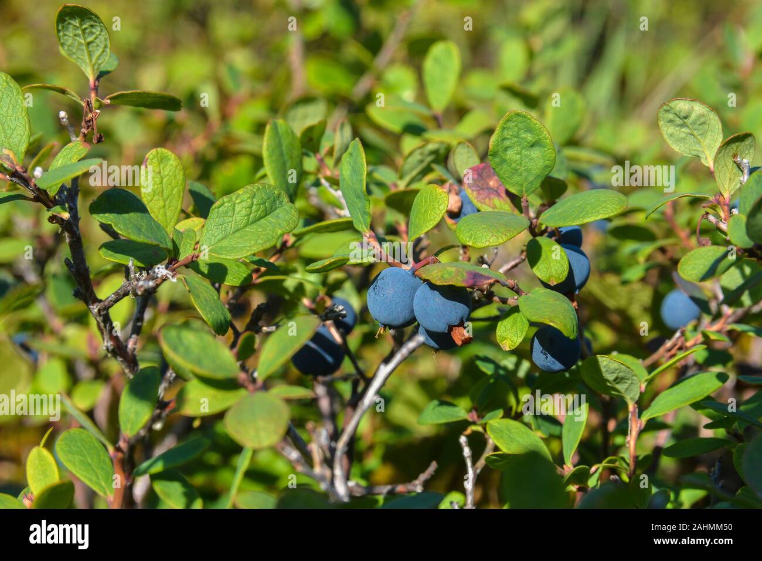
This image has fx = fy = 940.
[request] Do you know how wide the green leaf located at (x=248, y=221) is?
[reply] 1.0 centimetres
[request] What would the green leaf located at (x=248, y=221) measure tip to tip?
[reply] 1.6 centimetres
[request] Find the distance between the ripe blueberry located at (x=393, y=297) and the green leaf located at (x=248, y=221).
[reply] 2.6 centimetres
